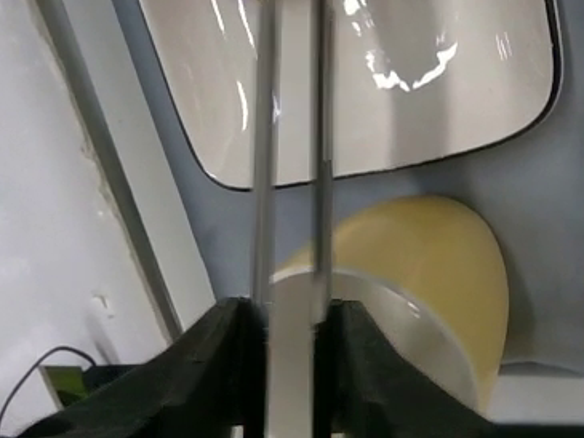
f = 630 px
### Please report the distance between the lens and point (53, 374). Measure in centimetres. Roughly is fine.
About 43 centimetres from the camera.

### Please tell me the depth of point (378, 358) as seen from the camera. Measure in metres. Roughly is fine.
Depth: 0.10 metres.

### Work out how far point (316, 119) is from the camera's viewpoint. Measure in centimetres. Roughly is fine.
It's 24 centimetres away.

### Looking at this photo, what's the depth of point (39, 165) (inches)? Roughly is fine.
Looks like 14 inches.

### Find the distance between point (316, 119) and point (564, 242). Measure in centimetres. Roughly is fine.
11 centimetres

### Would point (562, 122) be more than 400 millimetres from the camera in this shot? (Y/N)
N

